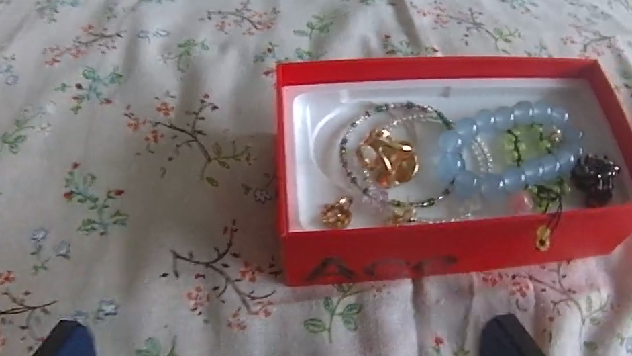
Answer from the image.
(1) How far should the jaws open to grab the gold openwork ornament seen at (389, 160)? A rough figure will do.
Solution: roughly 3 cm
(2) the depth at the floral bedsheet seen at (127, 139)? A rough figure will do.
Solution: roughly 27 cm
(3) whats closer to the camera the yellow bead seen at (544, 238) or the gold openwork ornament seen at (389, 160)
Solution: the yellow bead
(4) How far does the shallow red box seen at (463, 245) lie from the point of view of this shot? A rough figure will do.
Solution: roughly 20 cm
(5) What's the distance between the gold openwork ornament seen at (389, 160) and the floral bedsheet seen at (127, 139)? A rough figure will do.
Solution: roughly 15 cm
